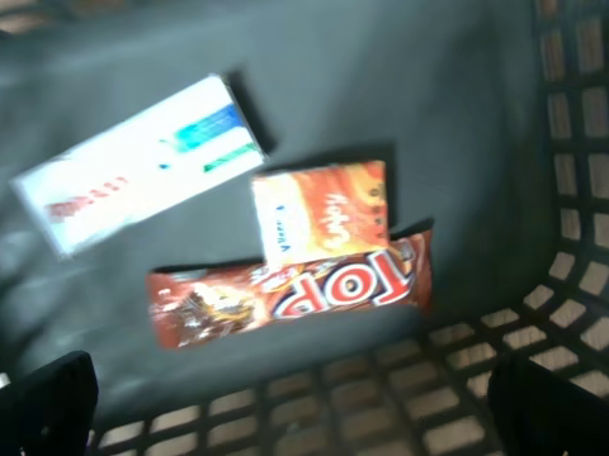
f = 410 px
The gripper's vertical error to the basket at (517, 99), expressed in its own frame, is 3.3 cm up.
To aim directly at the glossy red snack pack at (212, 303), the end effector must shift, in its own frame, down.
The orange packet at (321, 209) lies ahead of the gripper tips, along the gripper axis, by 14.7 cm.
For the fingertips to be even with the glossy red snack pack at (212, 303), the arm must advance 13.5 cm.
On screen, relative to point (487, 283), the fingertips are lower.
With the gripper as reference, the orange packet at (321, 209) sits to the right.
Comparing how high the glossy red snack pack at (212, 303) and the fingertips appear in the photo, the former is higher.
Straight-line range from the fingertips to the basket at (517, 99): 23.9 cm.
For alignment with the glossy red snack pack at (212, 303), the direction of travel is left.
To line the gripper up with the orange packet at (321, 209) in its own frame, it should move 1.8 cm to the right and 2.2 cm down.
